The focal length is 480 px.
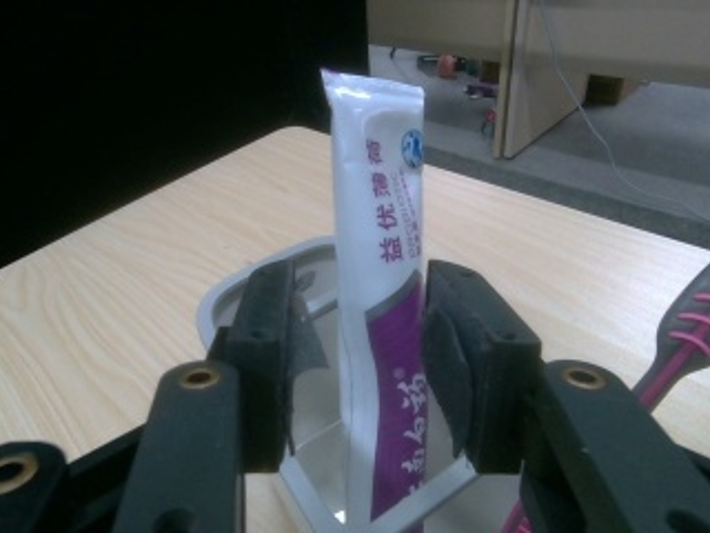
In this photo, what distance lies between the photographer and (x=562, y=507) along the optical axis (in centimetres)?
6.8

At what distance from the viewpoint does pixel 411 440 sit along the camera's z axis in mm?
97

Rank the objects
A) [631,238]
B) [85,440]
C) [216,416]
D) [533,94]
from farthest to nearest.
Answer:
[533,94], [631,238], [85,440], [216,416]

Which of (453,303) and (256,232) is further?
(256,232)

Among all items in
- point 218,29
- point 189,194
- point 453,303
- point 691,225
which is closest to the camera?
point 453,303

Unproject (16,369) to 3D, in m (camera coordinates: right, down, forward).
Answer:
(-0.234, 0.072, 0.315)

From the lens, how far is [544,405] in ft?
0.233

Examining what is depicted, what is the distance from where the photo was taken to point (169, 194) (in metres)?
0.487

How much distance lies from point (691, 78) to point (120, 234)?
1501 millimetres

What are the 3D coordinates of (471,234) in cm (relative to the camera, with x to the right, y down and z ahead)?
(9.1, -2.5, 38.8)

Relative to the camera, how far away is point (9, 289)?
0.385 m

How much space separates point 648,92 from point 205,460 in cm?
252.1

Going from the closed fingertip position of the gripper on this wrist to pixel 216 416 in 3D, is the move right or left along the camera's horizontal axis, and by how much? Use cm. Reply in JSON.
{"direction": "left", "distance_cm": 1.8}

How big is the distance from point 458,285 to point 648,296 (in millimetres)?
284

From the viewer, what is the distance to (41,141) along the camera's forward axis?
73.3 centimetres

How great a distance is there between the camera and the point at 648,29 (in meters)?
1.332

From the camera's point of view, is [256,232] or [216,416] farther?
[256,232]

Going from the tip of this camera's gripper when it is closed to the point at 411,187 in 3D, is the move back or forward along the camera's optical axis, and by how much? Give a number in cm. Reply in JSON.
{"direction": "back", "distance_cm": 2.2}

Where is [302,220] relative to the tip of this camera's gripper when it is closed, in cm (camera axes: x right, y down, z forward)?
(-4.6, -4.7, 31.2)

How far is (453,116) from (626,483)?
2.210 meters

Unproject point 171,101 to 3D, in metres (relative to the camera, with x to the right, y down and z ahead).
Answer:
(-0.368, -0.333, 0.941)

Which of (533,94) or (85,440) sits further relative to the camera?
(533,94)

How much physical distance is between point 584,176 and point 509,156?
259 millimetres

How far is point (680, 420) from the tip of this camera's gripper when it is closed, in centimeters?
22.7

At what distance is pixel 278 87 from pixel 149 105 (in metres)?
0.389

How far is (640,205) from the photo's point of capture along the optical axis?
4.953 feet

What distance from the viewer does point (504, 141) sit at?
1.742m
